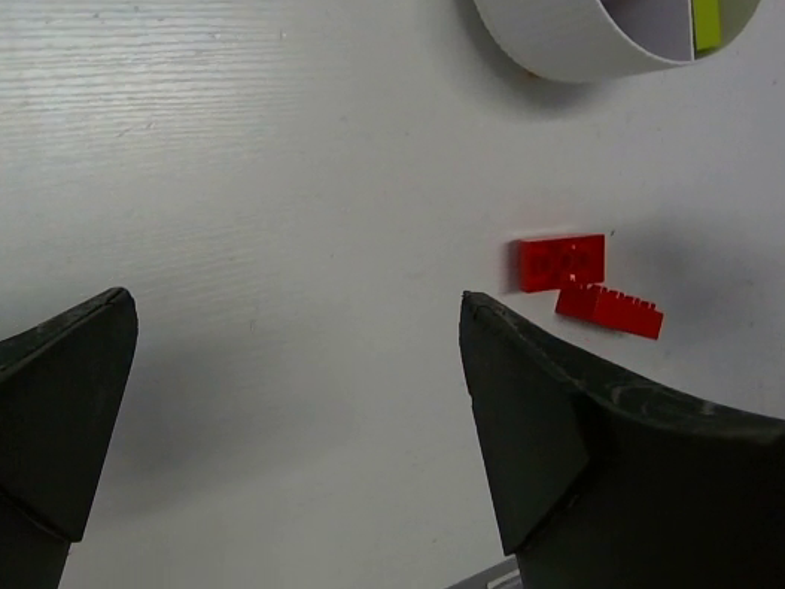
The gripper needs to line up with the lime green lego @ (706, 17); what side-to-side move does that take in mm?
205 millimetres to the right or so.
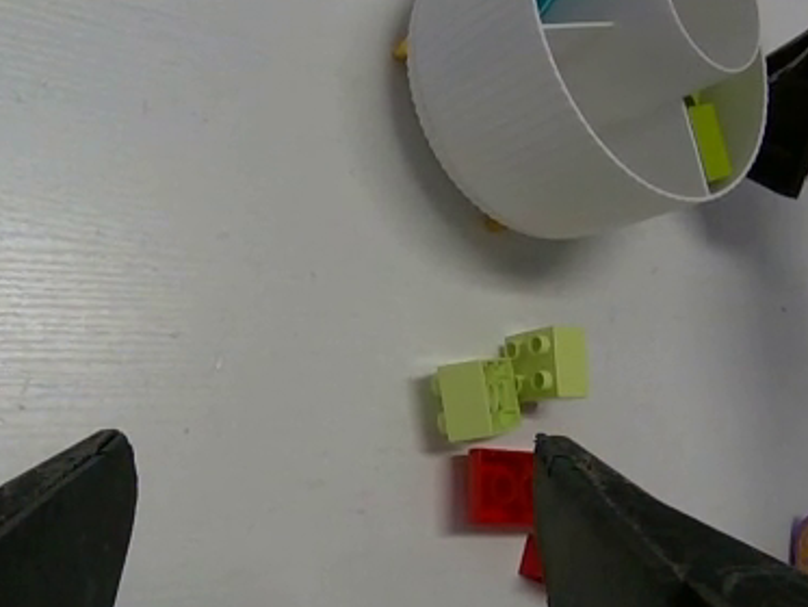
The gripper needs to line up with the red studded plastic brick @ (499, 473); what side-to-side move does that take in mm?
63 millimetres to the right or so.
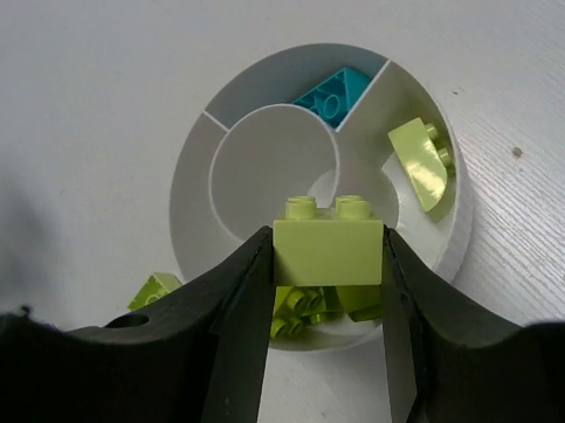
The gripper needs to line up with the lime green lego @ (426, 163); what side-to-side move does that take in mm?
44 millimetres to the right or so.
